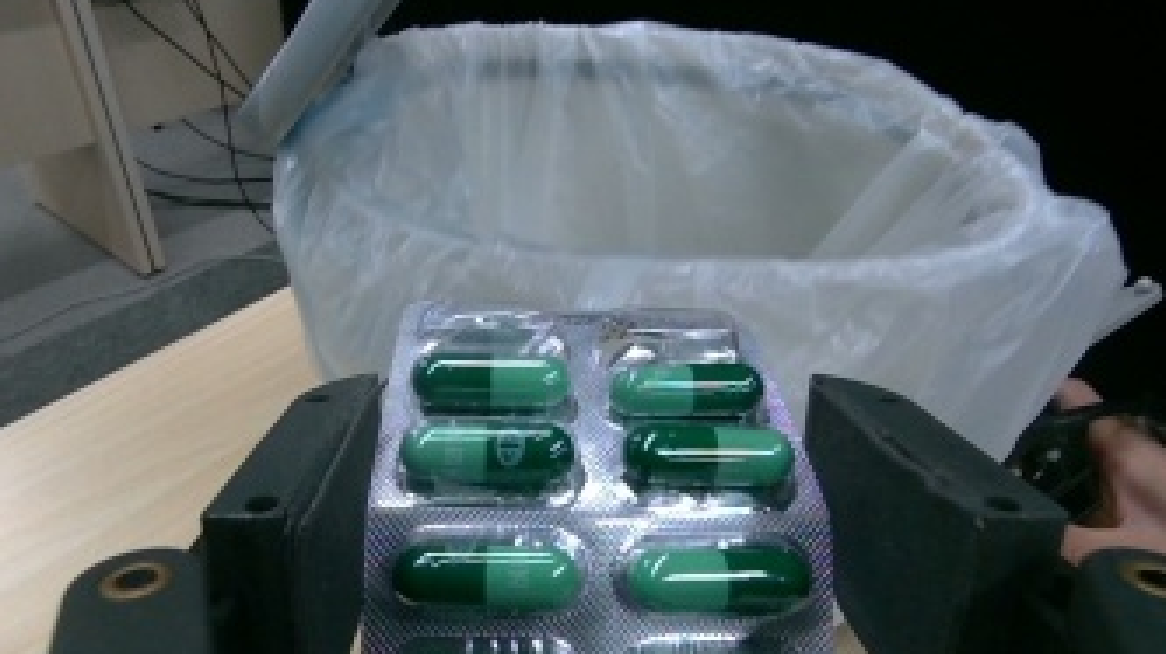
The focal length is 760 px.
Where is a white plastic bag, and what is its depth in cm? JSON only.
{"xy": [702, 183], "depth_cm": 33.0}
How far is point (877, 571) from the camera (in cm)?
8.5
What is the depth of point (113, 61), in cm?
149.6
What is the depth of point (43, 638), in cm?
35.5
